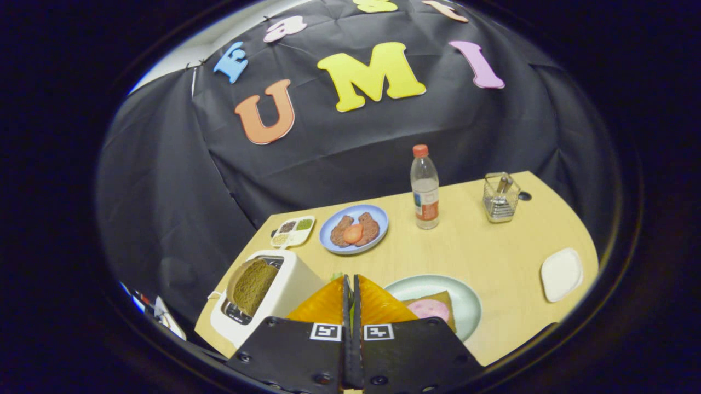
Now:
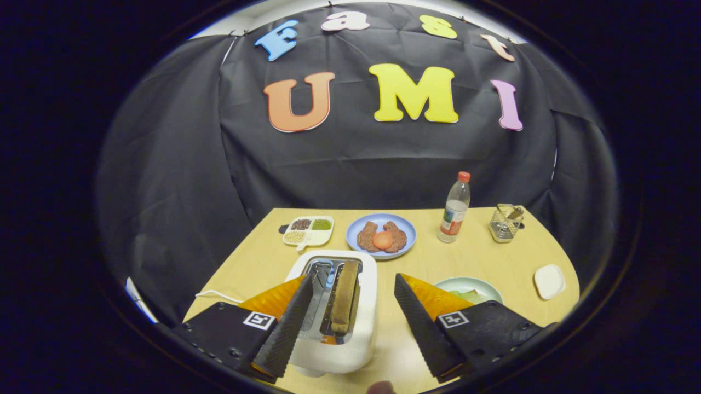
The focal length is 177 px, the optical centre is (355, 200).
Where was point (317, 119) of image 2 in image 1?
[286, 125]
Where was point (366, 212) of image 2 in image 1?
[346, 205]
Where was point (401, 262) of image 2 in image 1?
[369, 257]
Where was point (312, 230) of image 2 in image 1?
[295, 230]
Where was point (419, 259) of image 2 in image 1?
[389, 252]
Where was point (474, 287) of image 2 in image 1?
[446, 286]
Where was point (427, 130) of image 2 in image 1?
[395, 108]
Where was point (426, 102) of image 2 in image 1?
[384, 80]
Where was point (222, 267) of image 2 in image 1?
[227, 272]
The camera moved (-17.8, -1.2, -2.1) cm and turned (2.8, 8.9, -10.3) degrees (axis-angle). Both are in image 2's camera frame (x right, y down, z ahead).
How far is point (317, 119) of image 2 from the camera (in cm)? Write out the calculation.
Same point in image 1: (286, 125)
Lens distortion: too large to triangulate
Depth ≈ 66.0 cm
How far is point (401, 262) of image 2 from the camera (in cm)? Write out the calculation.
Same point in image 1: (369, 257)
Lens distortion: too large to triangulate
Depth ≈ 43.1 cm
